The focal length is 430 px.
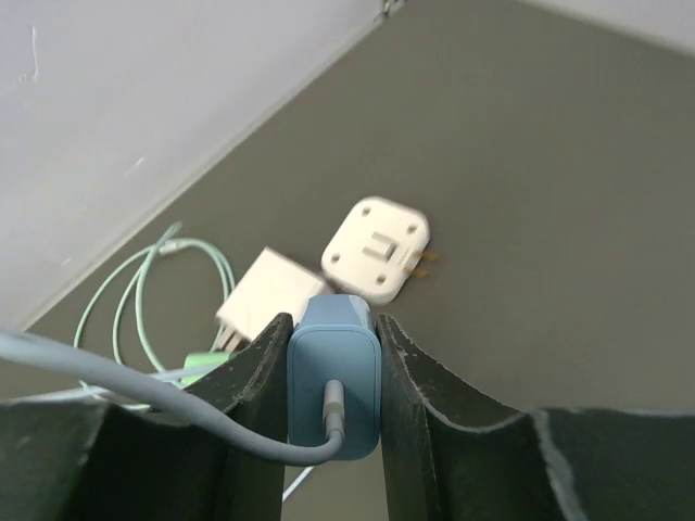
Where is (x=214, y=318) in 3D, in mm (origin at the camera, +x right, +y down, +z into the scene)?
(-96, 39, 306)

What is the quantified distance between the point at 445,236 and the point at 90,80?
1.003ft

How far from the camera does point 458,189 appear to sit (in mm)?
297

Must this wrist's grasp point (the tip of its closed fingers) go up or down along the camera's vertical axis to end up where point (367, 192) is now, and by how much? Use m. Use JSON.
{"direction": "up", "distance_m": 0.073}

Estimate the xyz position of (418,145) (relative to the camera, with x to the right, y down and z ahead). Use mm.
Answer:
(54, -90, 324)

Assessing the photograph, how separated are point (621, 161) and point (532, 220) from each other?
7.1 centimetres

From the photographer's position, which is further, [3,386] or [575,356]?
[3,386]

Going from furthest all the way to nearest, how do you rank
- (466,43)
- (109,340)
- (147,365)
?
(466,43) > (109,340) > (147,365)

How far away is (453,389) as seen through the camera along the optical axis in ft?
0.27

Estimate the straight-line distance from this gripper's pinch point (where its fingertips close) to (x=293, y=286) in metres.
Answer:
0.12

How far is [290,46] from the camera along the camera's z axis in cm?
43.3

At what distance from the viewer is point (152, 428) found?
0.03 metres

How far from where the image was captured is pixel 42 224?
1.249 feet

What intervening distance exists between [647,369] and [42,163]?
45.3 cm

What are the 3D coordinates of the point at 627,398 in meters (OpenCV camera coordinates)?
(0.143, 0.069, 0.215)

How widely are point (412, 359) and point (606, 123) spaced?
0.28 meters

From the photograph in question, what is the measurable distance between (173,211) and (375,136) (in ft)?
0.60

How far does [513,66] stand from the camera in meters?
0.33

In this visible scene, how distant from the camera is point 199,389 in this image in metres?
0.08

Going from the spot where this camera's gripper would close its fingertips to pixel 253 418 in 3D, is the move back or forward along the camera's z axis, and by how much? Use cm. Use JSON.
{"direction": "back", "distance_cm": 8.5}

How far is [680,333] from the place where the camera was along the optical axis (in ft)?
0.72

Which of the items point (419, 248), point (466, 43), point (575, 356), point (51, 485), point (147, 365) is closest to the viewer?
point (51, 485)

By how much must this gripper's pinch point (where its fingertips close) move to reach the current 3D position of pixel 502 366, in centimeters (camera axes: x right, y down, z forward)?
(9.1, 3.7, 8.9)

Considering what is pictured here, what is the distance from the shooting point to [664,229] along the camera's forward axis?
24.6cm

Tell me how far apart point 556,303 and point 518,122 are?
5.57 inches

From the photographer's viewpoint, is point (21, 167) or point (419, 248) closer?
point (419, 248)

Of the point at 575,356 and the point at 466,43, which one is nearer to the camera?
the point at 575,356
